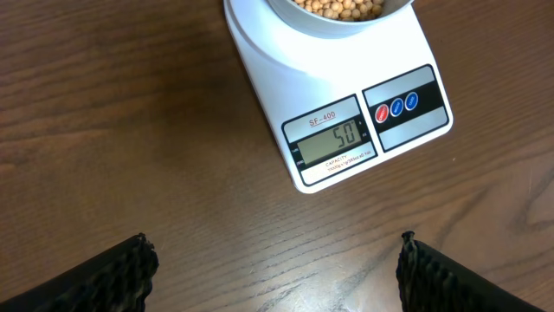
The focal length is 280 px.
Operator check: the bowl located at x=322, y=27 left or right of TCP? Right.
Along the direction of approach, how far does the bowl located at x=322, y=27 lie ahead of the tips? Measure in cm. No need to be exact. About 12cm.
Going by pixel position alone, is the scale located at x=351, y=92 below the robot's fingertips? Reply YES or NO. NO.
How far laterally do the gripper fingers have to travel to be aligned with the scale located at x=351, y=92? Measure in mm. Right: 59mm.
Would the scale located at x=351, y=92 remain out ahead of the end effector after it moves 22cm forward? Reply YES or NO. NO.
